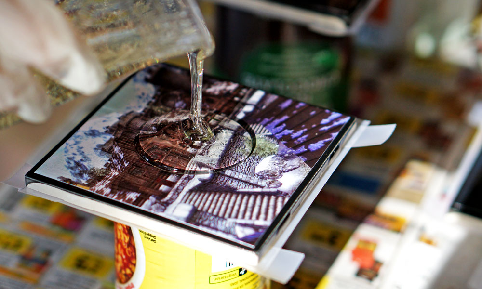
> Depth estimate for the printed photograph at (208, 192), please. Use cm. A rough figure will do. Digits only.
36
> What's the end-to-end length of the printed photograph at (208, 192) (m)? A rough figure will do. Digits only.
0.14
